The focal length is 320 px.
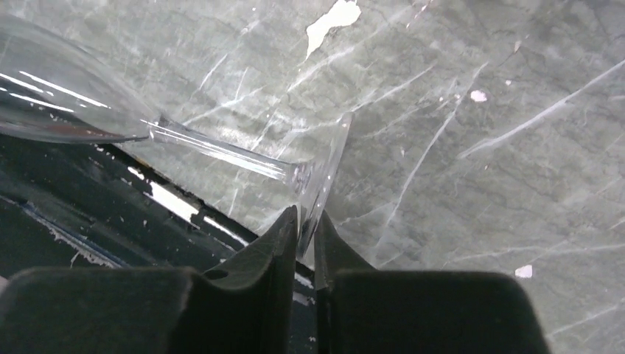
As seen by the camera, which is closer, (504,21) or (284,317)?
(284,317)

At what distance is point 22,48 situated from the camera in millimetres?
173

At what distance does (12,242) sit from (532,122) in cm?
31.5

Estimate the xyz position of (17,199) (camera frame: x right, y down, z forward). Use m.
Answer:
(-0.185, 0.015, 0.195)

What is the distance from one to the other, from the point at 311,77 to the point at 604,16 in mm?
141

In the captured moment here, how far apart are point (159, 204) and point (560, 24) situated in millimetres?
233

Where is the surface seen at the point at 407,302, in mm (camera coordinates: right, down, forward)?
(9, 12, 31)

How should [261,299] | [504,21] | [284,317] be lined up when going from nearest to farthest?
[261,299]
[284,317]
[504,21]

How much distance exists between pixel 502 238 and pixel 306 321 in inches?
5.07

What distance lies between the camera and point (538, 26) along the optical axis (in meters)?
0.15

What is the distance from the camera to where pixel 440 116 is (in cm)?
16.6

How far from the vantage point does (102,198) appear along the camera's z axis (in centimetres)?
19.3

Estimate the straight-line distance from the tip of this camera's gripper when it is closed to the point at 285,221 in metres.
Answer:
0.03

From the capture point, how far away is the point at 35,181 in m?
0.19

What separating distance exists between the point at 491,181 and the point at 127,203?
21.2cm

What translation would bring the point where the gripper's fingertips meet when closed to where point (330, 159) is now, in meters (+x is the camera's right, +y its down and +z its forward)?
(0.012, -0.027, 0.026)

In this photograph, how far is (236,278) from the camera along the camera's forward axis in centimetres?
6.9

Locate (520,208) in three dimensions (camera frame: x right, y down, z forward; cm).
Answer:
(11.2, 1.8, 17.5)

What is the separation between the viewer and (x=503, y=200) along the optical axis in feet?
0.57

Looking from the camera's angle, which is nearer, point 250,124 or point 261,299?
point 261,299

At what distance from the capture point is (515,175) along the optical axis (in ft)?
0.56

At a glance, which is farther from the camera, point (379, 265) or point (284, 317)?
point (379, 265)

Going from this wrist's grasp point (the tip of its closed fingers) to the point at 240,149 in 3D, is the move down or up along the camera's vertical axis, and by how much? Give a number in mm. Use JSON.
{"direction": "up", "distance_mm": 33}

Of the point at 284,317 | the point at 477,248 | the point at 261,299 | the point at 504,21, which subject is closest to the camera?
the point at 261,299

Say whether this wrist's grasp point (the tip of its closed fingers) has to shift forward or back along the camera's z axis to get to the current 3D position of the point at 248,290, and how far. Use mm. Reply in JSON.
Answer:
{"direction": "back", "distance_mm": 101}

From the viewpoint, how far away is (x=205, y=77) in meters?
0.17

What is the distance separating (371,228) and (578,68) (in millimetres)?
131
